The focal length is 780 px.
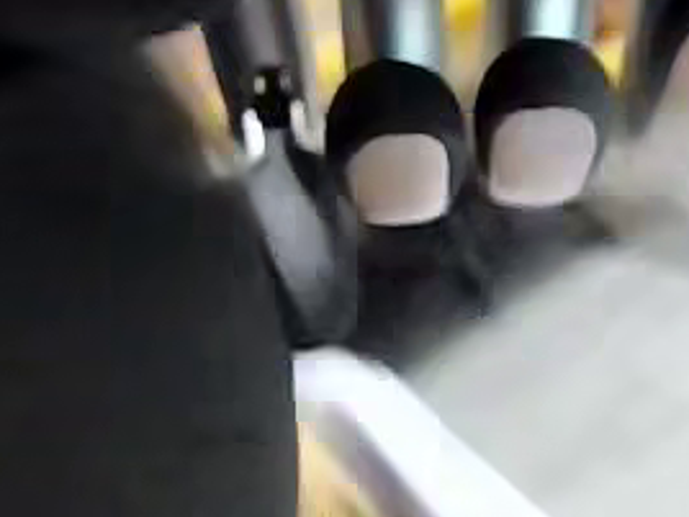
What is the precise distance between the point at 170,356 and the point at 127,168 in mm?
18

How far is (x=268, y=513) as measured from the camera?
9.0 centimetres

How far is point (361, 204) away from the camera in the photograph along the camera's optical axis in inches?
4.34

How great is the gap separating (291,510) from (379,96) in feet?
0.17

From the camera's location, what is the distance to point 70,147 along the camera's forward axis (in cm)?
7.2

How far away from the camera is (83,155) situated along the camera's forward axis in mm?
72

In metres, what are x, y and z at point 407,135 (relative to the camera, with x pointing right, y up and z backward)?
(0.008, 0.016, -0.102)

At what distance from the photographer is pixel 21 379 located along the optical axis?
69mm

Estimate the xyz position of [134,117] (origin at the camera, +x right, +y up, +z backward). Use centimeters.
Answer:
(-2.0, 1.4, -7.6)

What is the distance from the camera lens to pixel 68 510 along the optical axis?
0.07m

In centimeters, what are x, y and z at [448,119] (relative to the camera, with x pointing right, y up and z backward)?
(1.4, 1.9, -10.5)

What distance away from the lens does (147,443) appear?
0.252 ft

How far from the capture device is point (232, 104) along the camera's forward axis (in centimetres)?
17.7

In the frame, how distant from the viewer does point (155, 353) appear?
7.6 centimetres
